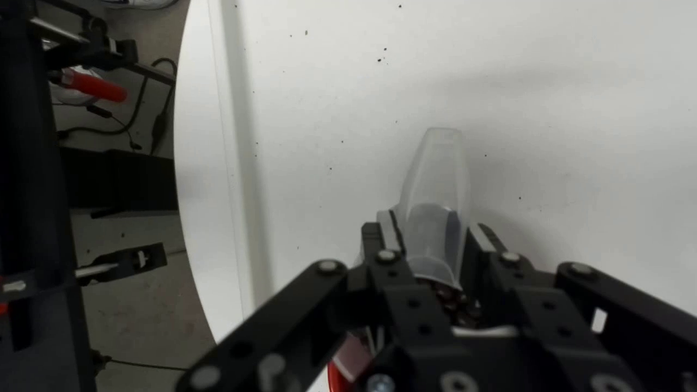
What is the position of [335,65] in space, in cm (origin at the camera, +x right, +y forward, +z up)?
(-1.1, 34.6, 11.4)

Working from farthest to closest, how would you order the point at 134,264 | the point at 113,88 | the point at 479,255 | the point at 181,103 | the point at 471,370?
1. the point at 113,88
2. the point at 181,103
3. the point at 134,264
4. the point at 479,255
5. the point at 471,370

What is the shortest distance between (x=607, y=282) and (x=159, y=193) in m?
0.541

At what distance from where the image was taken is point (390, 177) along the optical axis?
0.333 metres

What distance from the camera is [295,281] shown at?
0.113 m

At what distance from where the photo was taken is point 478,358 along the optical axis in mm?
87

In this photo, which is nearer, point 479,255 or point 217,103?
point 479,255

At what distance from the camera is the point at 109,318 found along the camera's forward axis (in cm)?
132.8

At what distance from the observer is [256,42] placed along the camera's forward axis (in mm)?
362

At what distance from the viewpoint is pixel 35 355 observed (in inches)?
11.96

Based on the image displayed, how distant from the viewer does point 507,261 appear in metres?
0.128

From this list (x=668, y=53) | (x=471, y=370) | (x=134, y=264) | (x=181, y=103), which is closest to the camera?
(x=471, y=370)

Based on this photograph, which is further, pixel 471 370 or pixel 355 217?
pixel 355 217

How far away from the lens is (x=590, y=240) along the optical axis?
0.302 metres

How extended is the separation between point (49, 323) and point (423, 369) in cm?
33.6

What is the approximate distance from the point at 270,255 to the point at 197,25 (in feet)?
0.737

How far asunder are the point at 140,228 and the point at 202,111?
101.3 centimetres

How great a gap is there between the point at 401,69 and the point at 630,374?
29.4 centimetres

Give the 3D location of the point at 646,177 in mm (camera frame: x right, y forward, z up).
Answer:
(220, 296, 14)

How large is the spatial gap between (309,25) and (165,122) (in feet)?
3.423

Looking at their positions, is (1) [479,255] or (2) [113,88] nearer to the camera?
(1) [479,255]

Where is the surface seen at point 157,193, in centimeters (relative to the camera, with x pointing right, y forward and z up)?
(-25.9, 54.1, 0.4)

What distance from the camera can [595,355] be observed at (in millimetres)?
79
